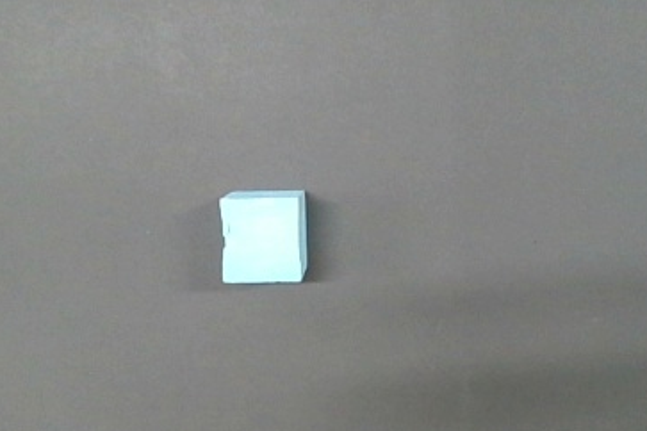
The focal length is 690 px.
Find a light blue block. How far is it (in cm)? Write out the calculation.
Position in the image: (262, 221)
Opposite edges: (262, 191), (262, 282)
Span in pixels = 282 - 191 = 91 px
True span ≈ 6.7 cm
Distance = focal length · true span / span in pixels = 690 · 6.7 / 91 = 50.8 cm
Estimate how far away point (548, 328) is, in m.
0.573
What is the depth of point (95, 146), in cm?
54.4
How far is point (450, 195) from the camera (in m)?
0.547
